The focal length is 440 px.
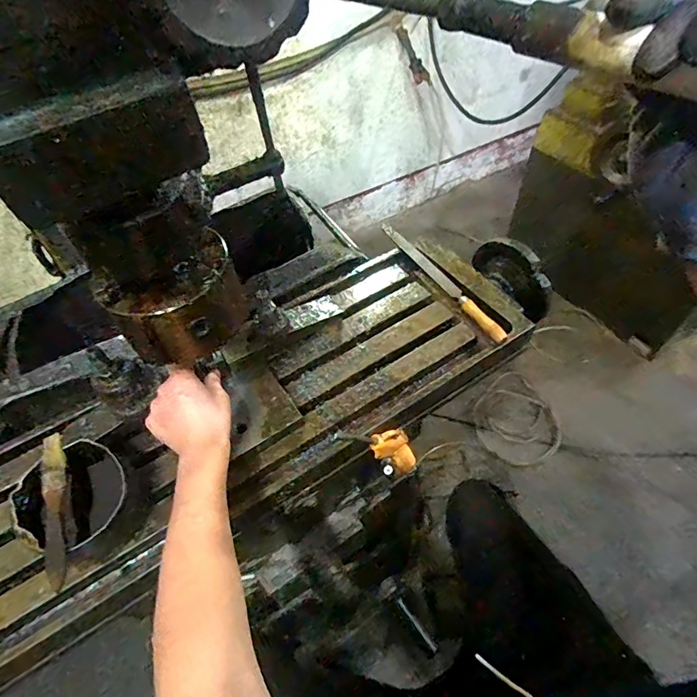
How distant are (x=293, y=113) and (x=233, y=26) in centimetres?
151.6

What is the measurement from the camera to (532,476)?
1356 millimetres

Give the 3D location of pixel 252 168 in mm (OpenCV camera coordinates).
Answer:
(-83, -157, 383)

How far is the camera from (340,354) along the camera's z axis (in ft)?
1.924

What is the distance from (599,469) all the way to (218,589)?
4.565 ft

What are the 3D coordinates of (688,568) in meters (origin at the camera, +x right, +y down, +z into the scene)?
(0.932, 0.603, 1.207)

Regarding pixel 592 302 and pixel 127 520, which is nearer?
pixel 127 520

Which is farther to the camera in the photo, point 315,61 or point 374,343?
point 315,61

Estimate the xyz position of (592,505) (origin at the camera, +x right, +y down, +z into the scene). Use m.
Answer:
(0.729, 0.467, 1.314)

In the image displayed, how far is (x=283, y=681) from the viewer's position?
0.519 metres

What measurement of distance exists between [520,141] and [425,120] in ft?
2.435

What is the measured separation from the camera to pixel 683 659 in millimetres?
1048

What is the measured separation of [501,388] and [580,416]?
12.66 inches

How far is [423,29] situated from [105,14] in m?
1.718

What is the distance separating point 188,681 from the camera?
0.261 metres

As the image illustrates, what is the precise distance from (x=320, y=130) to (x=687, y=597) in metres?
1.861

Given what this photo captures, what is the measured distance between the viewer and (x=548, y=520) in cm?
128.6

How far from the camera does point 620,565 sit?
119.8 centimetres

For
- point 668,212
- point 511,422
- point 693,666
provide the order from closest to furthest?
point 668,212 < point 693,666 < point 511,422

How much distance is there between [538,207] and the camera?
1.736m

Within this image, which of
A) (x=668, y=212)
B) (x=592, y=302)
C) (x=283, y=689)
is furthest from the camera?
(x=592, y=302)

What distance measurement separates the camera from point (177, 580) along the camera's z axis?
1.007 ft
